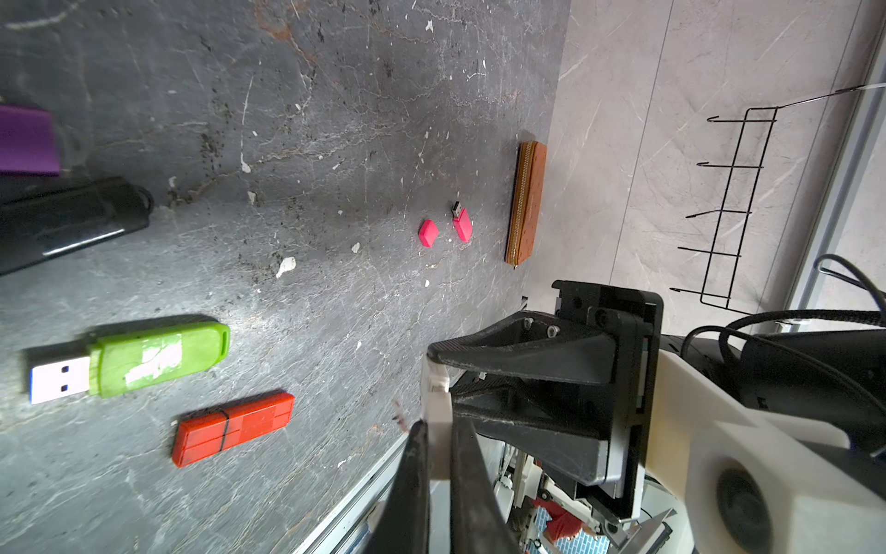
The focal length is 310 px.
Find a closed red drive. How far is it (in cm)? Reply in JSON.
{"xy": [232, 427], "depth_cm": 15.0}
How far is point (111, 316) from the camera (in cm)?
11.0
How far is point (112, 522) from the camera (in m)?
0.12
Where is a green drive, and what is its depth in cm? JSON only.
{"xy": [153, 357], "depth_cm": 11.6}
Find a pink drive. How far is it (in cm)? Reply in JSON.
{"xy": [463, 223], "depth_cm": 34.4}
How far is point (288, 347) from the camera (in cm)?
17.9
